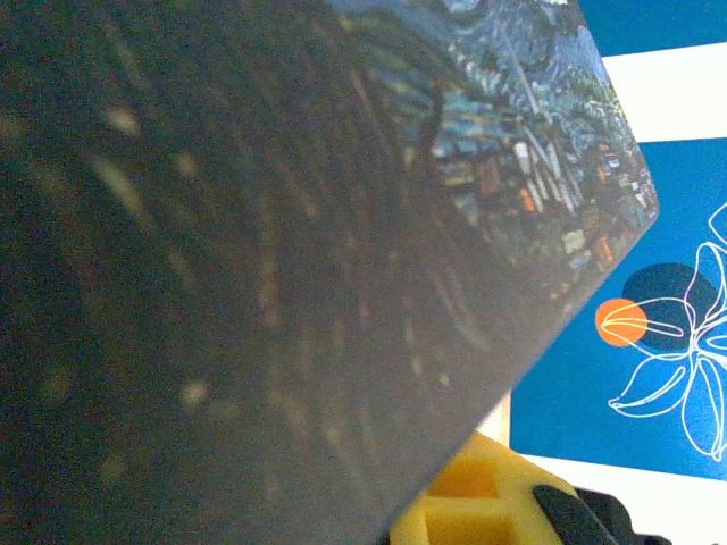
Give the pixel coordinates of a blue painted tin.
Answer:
(511,148)

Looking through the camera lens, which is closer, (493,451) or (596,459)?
(493,451)

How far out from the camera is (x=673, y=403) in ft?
1.816

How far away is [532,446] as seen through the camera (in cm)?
60.9

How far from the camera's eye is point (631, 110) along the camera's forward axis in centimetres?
55.7

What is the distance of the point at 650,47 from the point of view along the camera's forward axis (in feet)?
1.797

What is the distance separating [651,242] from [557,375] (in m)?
0.207

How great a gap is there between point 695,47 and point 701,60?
1.8 centimetres

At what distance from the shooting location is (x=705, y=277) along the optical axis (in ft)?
1.766

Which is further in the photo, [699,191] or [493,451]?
[699,191]

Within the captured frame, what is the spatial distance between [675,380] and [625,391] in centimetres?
5.8

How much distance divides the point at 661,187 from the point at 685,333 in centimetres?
18.2

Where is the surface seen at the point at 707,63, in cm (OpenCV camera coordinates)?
(41.0, -24.8, 53.0)

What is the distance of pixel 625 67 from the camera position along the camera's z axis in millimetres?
557

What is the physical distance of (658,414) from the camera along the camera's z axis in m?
0.559

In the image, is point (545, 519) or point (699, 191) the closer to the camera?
point (545, 519)

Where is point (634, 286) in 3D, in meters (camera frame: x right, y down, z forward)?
(0.343, 0.021, 0.563)

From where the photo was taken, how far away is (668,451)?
55.7 cm
